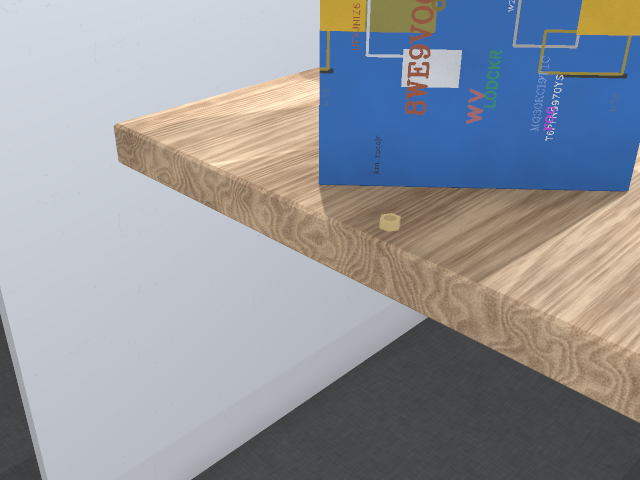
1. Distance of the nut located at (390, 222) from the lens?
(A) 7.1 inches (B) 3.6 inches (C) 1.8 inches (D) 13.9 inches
D
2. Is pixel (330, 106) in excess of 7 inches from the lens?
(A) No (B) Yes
B
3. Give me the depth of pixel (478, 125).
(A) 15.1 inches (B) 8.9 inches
A
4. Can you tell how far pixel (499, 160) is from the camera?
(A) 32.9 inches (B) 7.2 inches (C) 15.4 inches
C
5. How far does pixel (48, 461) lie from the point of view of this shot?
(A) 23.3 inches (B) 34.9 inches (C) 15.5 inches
B
